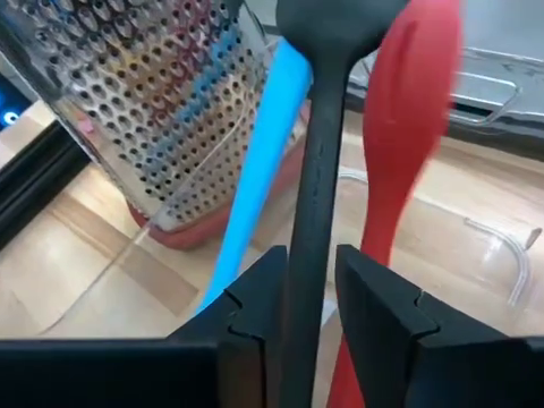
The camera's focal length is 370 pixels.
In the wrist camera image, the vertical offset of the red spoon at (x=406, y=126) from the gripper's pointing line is 3.1 centimeters up.
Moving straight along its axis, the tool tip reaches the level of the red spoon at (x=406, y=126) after 6.4 centimeters.
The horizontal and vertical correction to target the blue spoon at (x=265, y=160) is 2.0 centimeters left and 1.1 centimeters up.
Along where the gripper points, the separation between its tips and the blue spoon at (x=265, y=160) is 8.5 centimeters.
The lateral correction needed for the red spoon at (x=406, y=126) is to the right.
